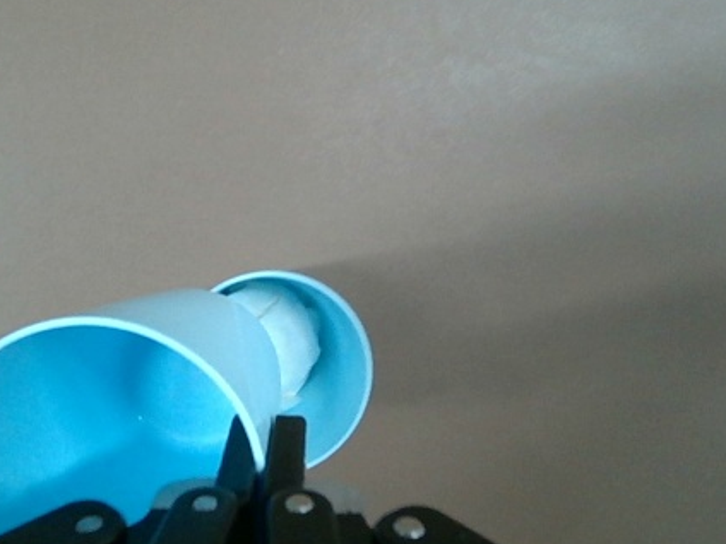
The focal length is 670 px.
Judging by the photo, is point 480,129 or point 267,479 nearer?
point 267,479

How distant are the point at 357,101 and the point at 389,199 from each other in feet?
0.164

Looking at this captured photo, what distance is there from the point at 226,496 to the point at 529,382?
250mm

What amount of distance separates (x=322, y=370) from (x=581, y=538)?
164mm

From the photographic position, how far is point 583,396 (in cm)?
35.4

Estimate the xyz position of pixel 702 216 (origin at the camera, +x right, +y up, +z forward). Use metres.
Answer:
(0.177, 0.030, 0.359)

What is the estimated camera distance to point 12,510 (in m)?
0.152

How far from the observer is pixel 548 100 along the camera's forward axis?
33.7cm

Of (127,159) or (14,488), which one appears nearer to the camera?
(14,488)

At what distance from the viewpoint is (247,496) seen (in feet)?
0.428

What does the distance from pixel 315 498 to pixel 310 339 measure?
0.617 ft

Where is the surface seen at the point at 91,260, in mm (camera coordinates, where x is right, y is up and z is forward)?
(-127, 5, 301)

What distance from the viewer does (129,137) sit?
0.980ft

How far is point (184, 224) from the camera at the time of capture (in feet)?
1.009

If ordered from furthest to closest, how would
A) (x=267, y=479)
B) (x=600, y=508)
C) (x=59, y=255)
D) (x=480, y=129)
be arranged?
(x=600, y=508) > (x=480, y=129) > (x=59, y=255) > (x=267, y=479)

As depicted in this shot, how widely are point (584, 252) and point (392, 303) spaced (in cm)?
10.3

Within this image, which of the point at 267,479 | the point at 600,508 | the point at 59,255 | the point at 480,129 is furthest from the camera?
the point at 600,508

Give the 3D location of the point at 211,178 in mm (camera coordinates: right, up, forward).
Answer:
(-72, 44, 308)

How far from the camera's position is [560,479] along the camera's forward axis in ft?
1.167

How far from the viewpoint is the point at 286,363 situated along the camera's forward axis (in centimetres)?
29.8

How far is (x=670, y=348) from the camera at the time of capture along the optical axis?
36.1 cm

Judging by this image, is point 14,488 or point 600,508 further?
point 600,508

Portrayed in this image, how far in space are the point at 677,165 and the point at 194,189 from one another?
0.247m
